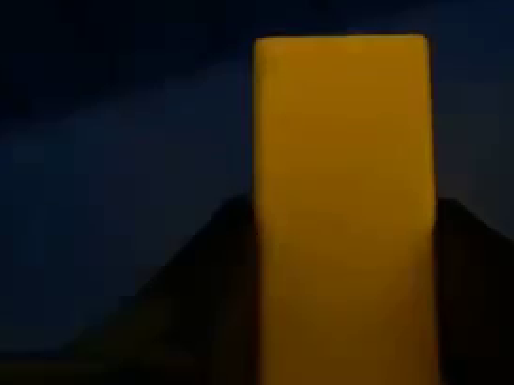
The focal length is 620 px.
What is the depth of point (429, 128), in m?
0.10
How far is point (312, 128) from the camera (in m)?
0.10
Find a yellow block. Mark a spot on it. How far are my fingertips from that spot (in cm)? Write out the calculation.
Where the fingertips would meet: at (347, 233), depth ≈ 11.0 cm
Yellow block: at (344, 188), depth ≈ 9.3 cm
Forward = object depth - fingertip depth = 9.3 - 11.0 = -1.7 cm
Right of the fingertips ≈ -0.2 cm
Down from the fingertips ≈ -1.0 cm
Distance = √(forward² + right² + down²) = √((-1.7)² + (-0.2)² + (-1.0)²) = 2.0 cm
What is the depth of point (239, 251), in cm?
8.4
